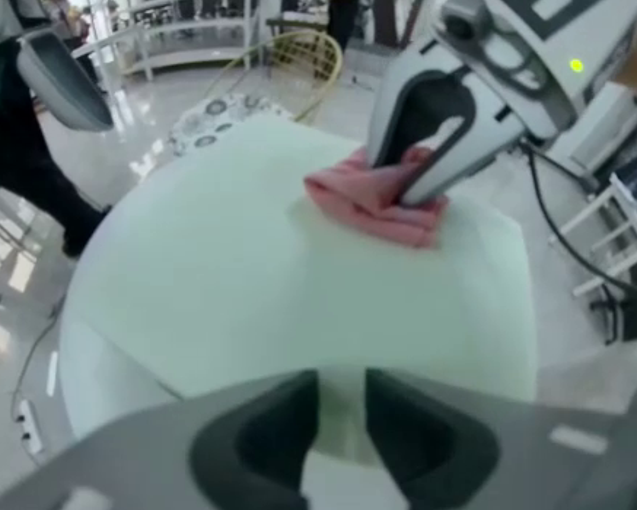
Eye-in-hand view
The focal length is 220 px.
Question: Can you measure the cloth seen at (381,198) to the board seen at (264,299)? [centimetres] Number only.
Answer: 9.7

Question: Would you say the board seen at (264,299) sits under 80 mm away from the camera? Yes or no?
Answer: No

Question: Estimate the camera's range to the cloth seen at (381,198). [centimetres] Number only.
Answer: 14.1

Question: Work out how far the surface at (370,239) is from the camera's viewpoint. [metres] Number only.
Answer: 0.151

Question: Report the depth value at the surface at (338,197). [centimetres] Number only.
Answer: 14.2

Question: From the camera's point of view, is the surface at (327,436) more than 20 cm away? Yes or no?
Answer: No

